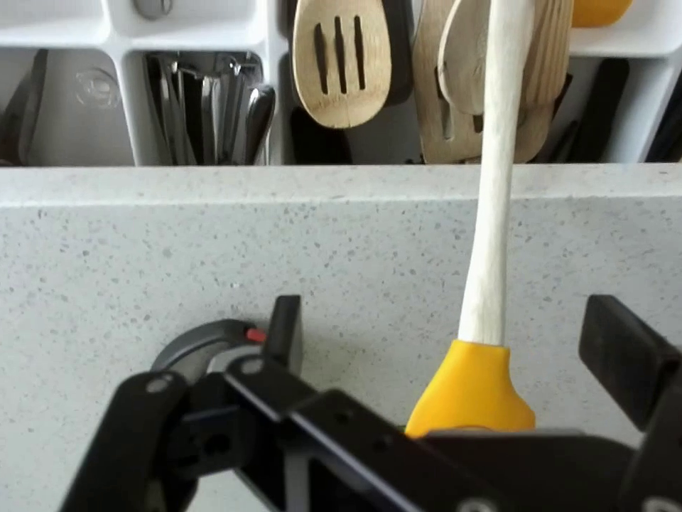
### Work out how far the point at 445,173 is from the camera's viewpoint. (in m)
0.296m

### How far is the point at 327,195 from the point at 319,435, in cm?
19.6cm

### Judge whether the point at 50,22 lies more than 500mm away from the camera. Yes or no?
No

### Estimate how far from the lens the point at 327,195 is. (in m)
0.273m

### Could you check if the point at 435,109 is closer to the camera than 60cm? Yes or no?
Yes

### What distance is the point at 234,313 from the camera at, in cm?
31.0cm

